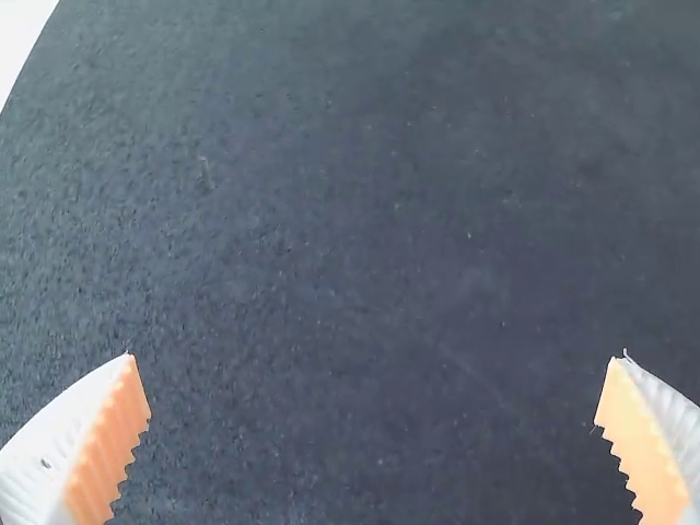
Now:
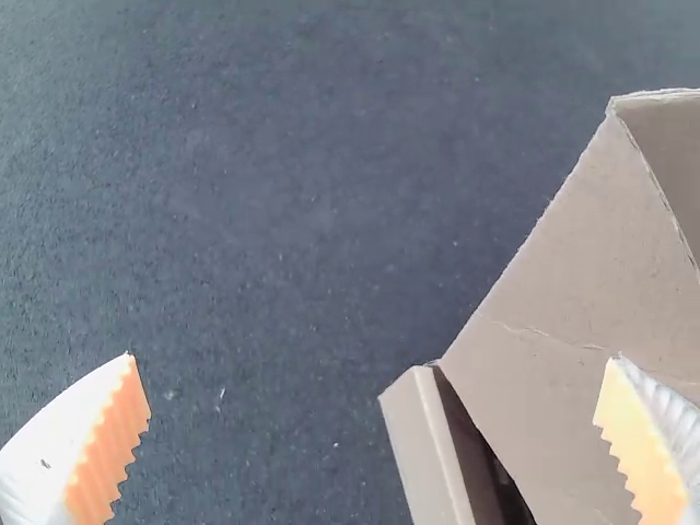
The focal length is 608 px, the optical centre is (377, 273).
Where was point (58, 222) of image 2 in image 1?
[295, 339]
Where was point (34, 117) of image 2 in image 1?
[265, 195]
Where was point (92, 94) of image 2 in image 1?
[344, 188]
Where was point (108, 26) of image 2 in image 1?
[362, 105]
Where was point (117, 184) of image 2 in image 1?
[376, 311]
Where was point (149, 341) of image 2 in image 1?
[397, 502]
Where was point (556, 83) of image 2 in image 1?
out of view
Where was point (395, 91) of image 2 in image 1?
[671, 261]
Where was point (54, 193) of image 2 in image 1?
[291, 301]
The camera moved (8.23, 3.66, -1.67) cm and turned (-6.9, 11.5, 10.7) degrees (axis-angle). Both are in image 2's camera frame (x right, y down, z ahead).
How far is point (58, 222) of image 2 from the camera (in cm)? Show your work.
Match in image 1: (295, 339)
Lens distortion: too large to triangulate
Depth: about 27.9 cm
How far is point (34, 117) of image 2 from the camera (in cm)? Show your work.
Match in image 1: (265, 195)
Lens distortion: too large to triangulate
Depth: about 29.9 cm
